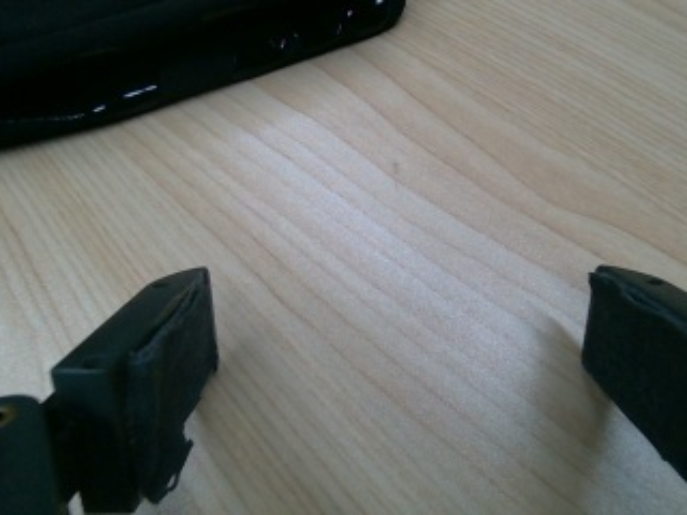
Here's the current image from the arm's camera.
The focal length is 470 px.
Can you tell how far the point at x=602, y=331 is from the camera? 8.1 centimetres.
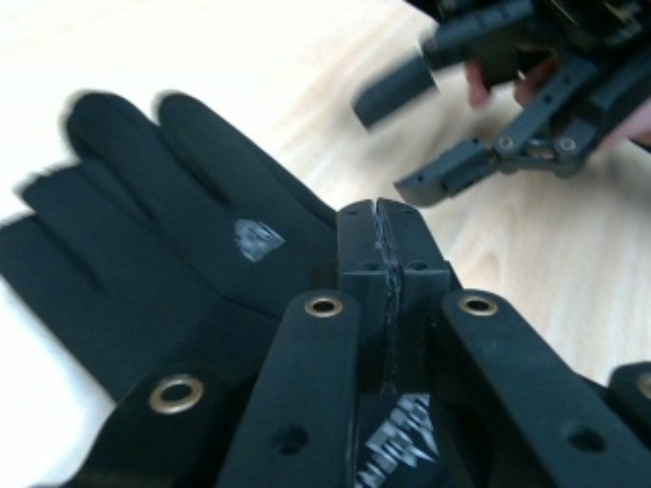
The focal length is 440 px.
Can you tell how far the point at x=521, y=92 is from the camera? 22.5 centimetres.
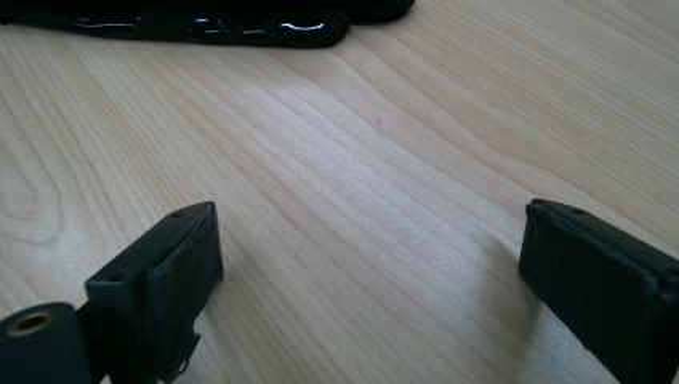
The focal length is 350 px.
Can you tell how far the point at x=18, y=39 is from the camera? 14.6 centimetres.
